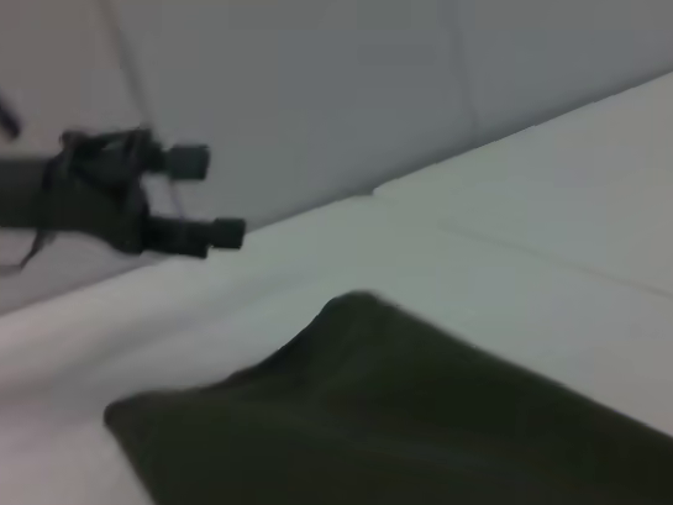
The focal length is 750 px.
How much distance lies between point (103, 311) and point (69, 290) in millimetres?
88

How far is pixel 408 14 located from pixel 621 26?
1.079ft

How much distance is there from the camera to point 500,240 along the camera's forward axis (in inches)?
25.06

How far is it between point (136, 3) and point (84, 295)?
0.281m

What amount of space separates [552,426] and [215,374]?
0.800ft

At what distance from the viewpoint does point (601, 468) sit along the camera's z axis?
0.346 meters

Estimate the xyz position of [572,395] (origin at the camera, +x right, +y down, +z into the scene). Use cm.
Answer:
(12.7, 7.7, 40.2)

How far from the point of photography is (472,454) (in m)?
0.374

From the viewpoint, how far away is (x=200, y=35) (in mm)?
745

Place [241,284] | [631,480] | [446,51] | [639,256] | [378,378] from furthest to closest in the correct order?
1. [446,51]
2. [241,284]
3. [639,256]
4. [378,378]
5. [631,480]

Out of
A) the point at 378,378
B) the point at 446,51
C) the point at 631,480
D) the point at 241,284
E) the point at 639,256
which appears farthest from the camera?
the point at 446,51

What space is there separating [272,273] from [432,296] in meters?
0.178

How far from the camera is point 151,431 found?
0.454 metres

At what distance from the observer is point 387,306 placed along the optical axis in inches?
21.43

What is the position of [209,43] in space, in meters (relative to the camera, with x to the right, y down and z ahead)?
(-0.126, -0.208, 0.751)

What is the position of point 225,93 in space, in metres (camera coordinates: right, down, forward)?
(-0.114, -0.163, 0.772)

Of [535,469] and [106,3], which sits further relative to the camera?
[106,3]

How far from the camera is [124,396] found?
527mm

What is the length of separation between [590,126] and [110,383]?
631mm

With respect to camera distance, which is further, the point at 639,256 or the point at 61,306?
the point at 61,306

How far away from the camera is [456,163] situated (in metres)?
0.878

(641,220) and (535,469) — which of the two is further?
(641,220)

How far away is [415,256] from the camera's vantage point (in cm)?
64.7
